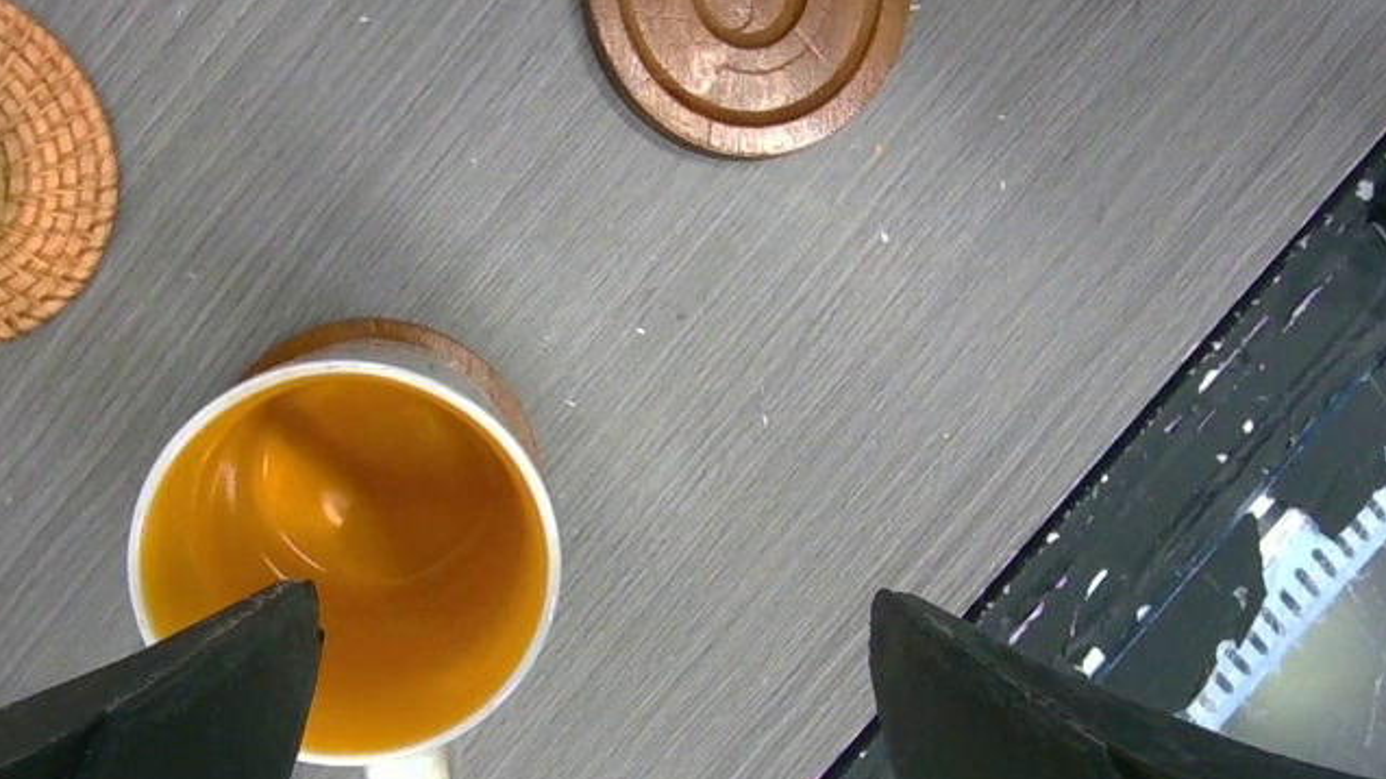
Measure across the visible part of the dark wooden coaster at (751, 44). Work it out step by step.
Physical span ≈ 9.9 cm
Opposite edges: (603, 58), (893, 58)
Span in pixels = 893 - 603 = 290 px
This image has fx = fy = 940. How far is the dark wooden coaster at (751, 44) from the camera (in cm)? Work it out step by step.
Depth = focal length × physical span / span in pixels = 940 × 9.9 / 290 = 32.1 cm
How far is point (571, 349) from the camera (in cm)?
32.4
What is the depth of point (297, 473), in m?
0.303
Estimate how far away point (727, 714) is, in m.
0.362
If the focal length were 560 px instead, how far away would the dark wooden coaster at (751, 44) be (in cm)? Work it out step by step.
Depth = focal length × physical span / span in pixels = 560 × 9.9 / 290 = 19.1 cm
